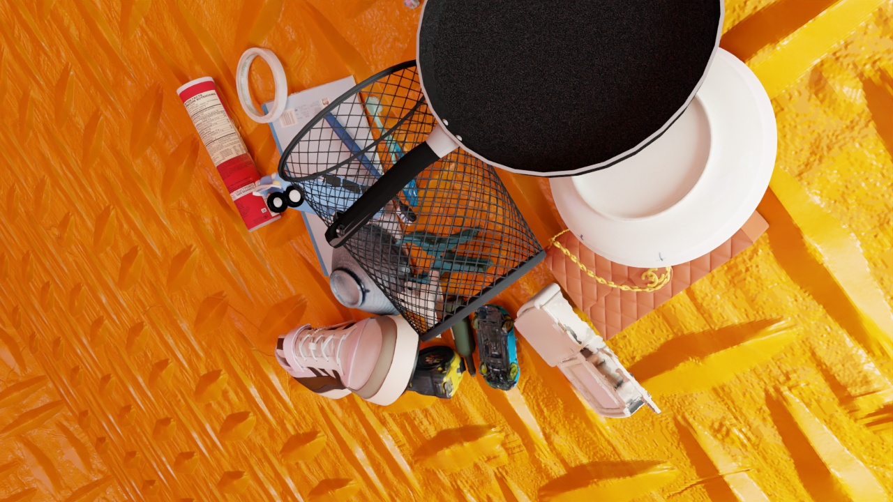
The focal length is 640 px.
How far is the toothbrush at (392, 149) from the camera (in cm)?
73.0
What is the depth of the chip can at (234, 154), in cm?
90.2
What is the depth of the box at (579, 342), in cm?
59.6
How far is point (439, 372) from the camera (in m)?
0.773
